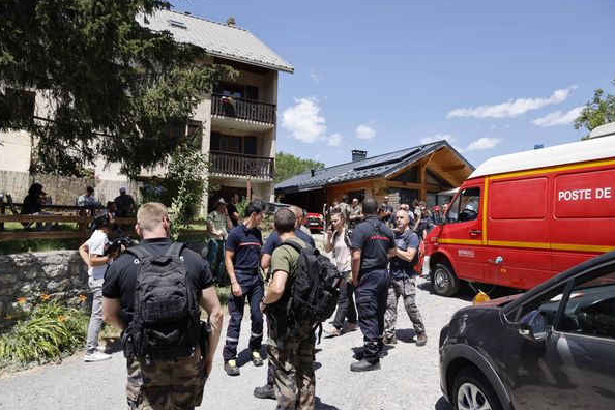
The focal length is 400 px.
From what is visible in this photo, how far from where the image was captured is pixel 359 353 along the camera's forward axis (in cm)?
488

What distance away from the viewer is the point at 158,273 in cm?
219

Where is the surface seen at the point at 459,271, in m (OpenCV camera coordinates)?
(2.93, 1.29, 7.79)

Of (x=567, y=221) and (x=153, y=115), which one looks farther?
(x=153, y=115)

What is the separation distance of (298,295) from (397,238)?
277cm

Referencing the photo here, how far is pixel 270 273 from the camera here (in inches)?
128

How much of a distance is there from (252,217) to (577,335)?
11.1 feet

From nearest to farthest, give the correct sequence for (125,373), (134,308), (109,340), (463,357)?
1. (134,308)
2. (463,357)
3. (125,373)
4. (109,340)

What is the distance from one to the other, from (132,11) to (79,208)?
355 centimetres

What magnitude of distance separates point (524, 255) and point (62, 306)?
7282 mm

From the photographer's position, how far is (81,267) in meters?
6.75

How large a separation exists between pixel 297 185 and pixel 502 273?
58.2 ft

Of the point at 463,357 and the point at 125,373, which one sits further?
the point at 125,373

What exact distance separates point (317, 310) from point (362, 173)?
17025 millimetres

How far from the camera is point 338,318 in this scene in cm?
595

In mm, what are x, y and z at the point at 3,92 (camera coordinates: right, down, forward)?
(-5188, -1918, 6860)

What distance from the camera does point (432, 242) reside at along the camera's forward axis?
8525 millimetres

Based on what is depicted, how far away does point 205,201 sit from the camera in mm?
16801

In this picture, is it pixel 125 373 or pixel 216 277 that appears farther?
pixel 216 277

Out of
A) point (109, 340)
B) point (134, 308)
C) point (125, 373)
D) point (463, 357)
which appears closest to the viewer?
point (134, 308)

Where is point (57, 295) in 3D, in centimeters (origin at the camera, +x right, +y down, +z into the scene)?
(-395, 143, 635)

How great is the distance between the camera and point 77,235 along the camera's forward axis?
23.3 feet

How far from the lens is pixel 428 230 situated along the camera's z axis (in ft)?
46.3
